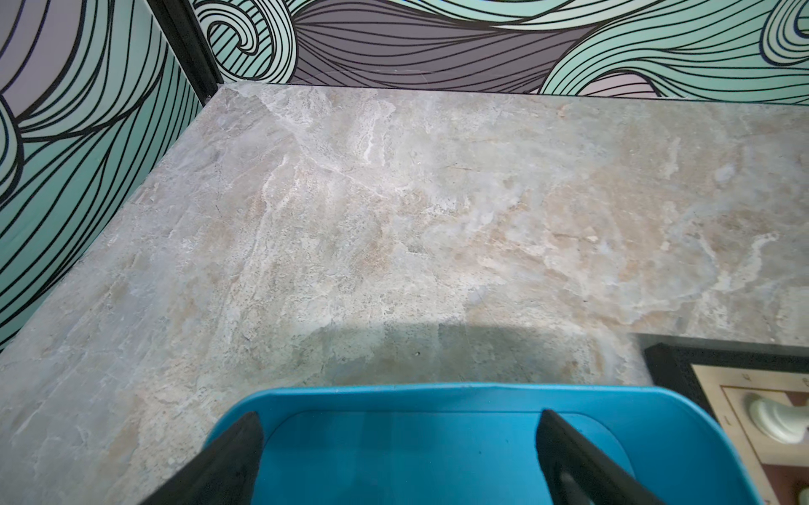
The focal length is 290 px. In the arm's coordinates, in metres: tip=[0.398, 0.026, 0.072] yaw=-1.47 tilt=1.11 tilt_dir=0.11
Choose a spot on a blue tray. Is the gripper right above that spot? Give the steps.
Blue tray: at (431, 442)
Where the gripper would land: (398, 446)
Gap right in the picture: about 0.017 m
Gap up in the picture: about 0.001 m
Picture right, in the arm's axes = (cos(yaw), sin(yaw)) = (cos(-1.47), sin(-1.47)) = (0.101, -0.995)
Picture up, in the arm's axes = (-sin(yaw), cos(yaw)) = (0.995, 0.101)
Move = gap right * picture right + gap up * picture up = 0.017 * (0.101, -0.995) + 0.001 * (0.995, 0.101) = (0.003, -0.017) m
Goal = tip + move = (0.398, 0.026) + (0.003, -0.017) = (0.401, 0.009) m
Distance to move = sqrt(0.003^2 + (-0.017)^2) = 0.017 m
Lined up (within 0.02 m)? 0.017 < 0.02, so yes
